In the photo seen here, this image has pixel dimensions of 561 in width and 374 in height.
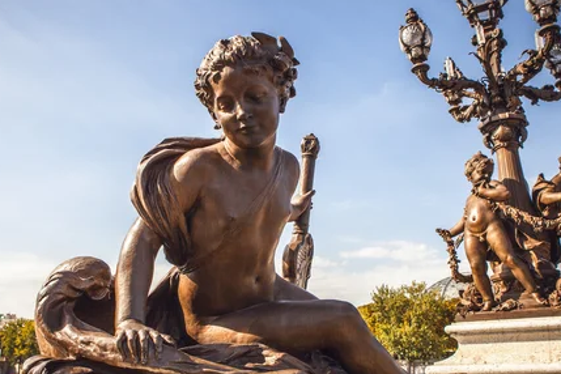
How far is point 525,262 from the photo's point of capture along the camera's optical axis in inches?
262

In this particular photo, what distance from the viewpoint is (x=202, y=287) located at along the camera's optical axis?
2101 millimetres

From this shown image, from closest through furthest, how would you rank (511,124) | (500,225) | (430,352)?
(500,225)
(511,124)
(430,352)

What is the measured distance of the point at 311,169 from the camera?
14.1 ft

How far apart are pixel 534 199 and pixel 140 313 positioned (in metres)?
6.58

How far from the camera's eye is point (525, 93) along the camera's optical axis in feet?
26.7

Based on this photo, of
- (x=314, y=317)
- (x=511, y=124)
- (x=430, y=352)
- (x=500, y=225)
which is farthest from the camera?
(x=430, y=352)

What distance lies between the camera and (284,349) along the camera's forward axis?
199 centimetres

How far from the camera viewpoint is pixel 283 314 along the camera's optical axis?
2.00m

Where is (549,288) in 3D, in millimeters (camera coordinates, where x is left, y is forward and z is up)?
(-3452, 6578, -1304)

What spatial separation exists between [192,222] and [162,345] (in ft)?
1.86

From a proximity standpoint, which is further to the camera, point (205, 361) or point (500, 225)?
point (500, 225)

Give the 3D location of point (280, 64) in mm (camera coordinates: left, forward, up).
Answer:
(1, 2175, 515)

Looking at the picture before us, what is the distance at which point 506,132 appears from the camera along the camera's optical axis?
305 inches

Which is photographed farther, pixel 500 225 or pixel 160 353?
pixel 500 225

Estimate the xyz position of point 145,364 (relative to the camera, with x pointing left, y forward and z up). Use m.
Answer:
(0.44, 1.62, -0.57)

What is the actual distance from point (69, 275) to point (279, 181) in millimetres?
931

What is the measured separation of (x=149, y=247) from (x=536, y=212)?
6.44 meters

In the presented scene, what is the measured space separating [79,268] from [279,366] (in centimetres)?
85

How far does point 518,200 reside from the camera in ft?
23.5

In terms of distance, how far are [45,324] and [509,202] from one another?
6.65 meters

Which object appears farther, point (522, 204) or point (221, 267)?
point (522, 204)

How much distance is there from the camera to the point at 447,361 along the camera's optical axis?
254 inches
